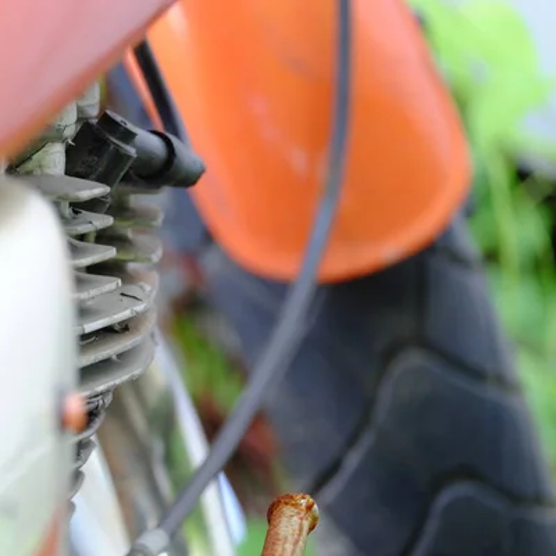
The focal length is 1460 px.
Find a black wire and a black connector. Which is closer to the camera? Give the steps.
Black wire: pixel (159, 92), depth ≈ 55.2 cm
Black connector: pixel (131, 154), depth ≈ 43.6 cm
Comparison: 43.6 < 55.2
Closer: black connector
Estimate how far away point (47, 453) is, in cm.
32.9
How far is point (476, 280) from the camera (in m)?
0.74
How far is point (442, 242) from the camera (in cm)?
74.6
